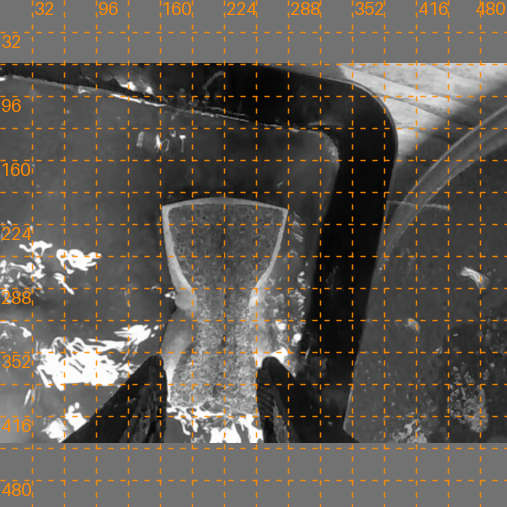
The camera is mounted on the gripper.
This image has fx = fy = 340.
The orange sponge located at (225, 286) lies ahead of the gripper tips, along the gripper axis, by 0.04 meters.
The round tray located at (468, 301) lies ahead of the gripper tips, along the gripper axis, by 0.08 meters.
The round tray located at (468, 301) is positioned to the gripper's right.
